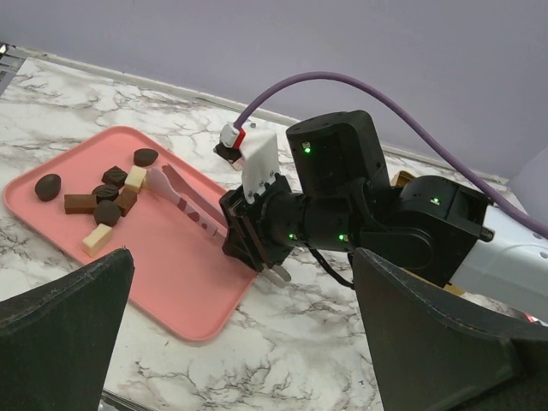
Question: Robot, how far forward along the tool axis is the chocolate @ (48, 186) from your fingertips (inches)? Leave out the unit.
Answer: 9.0

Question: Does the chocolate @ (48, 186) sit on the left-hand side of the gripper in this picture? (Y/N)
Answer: Y

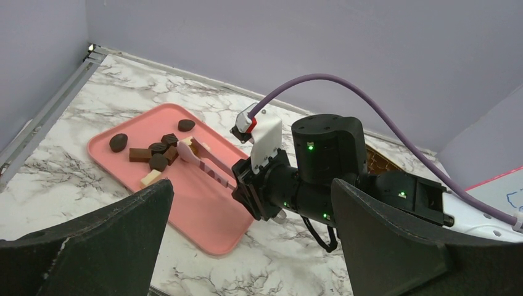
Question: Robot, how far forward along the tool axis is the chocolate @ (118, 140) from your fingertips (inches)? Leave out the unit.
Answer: 9.2

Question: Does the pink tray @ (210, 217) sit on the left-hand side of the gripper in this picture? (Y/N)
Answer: Y

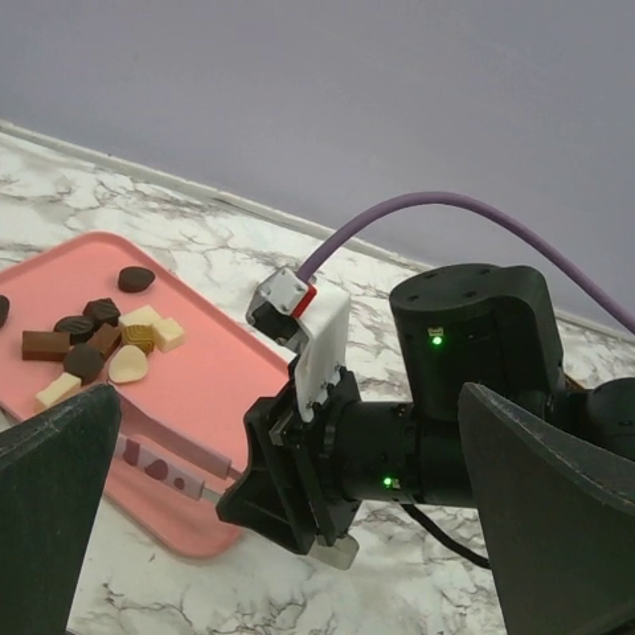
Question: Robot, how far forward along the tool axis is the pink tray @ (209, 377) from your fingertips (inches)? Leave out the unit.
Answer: 8.9

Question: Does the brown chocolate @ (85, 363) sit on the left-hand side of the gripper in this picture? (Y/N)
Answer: Y

